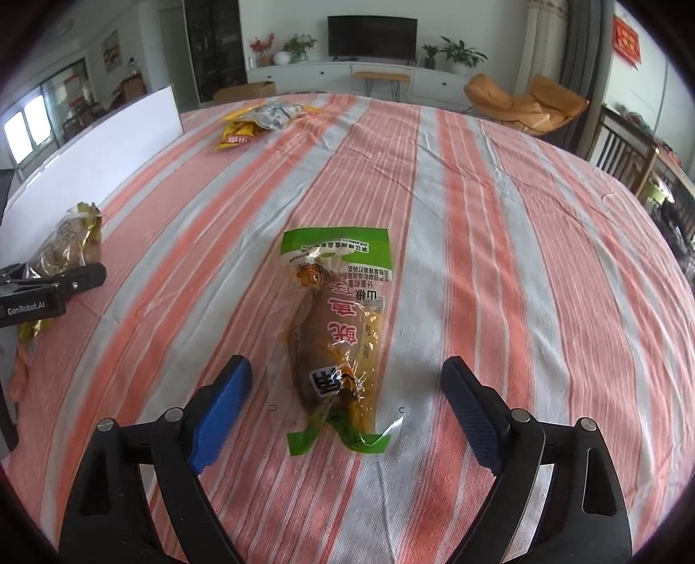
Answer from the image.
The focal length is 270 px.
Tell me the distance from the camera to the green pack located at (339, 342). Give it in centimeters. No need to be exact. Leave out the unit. 10
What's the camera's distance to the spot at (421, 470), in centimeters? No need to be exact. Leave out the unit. 9
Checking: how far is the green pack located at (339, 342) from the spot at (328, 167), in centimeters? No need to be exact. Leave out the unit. 19
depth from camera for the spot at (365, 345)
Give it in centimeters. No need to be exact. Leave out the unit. 11
